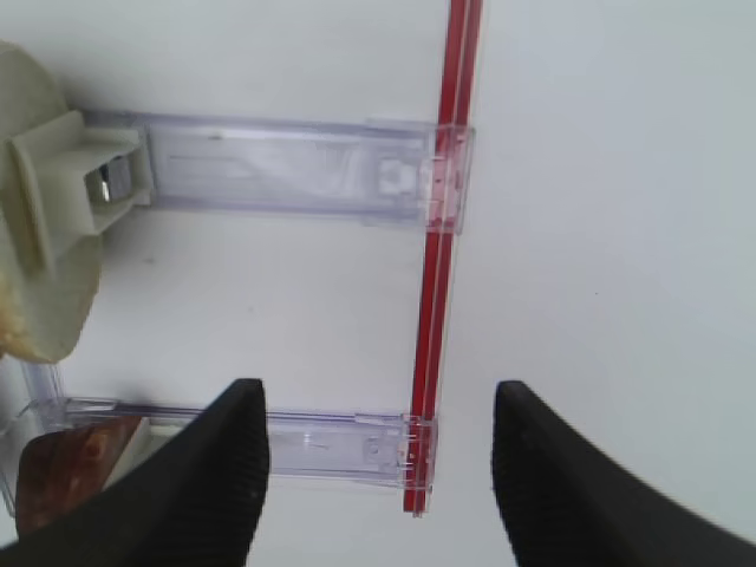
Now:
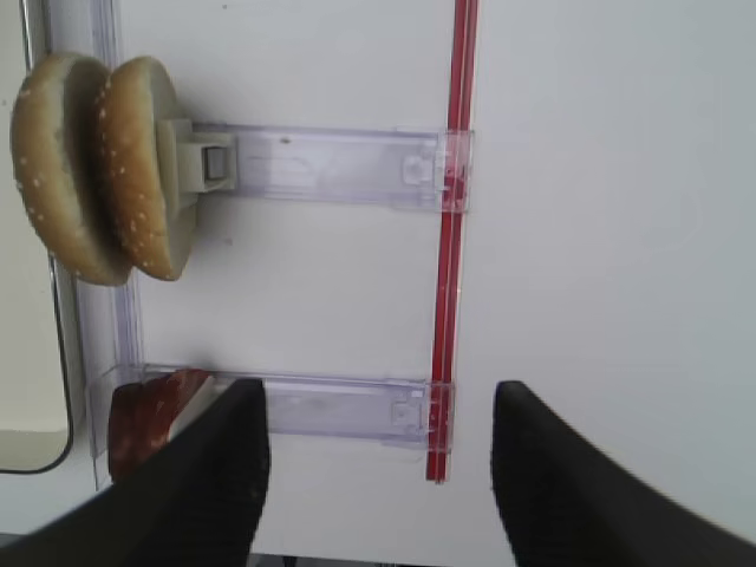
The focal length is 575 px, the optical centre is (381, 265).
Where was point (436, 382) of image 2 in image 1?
[416, 418]
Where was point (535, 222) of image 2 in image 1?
[547, 244]
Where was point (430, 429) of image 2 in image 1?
[408, 467]
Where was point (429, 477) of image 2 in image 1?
[407, 511]
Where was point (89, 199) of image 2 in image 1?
out of view
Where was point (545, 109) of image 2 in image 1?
[571, 100]
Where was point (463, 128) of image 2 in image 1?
[460, 121]
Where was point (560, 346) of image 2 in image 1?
[566, 384]
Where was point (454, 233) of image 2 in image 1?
[442, 255]
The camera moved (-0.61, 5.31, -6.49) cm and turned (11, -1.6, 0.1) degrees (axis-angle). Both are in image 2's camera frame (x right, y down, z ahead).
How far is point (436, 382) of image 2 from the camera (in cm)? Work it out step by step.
Match in image 1: (416, 418)
Lens distortion: small
With the camera's turn undone = (416, 418) rotated by (-11, 1.6, -0.1) degrees = (436, 545)
Parallax in y = 545 - 382 = 163 px
Pixels from centre = 545 - 265 = 280 px
Depth = (focal length * move down - pixels from centre * move ahead) / parallax = (575 * 5.31 - 280 * (-6.49)) / 163 = (3053.25 - (-1817.2)) / 163 = 4870.45 / 163 = 29.9 cm
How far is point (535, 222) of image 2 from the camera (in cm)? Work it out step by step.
Match in image 1: (547, 244)
Lens distortion: small
With the camera's turn undone = (547, 244) rotated by (-11, 1.6, -0.1) degrees = (567, 355)
Parallax in y = 355 - 222 = 133 px
Pixels from centre = 355 - 265 = 90 px
Depth = (focal length * move down - pixels from centre * move ahead) / parallax = (575 * 5.31 - 90 * (-6.49)) / 133 = (3053.25 - (-584.1)) / 133 = 3637.35 / 133 = 27.3 cm
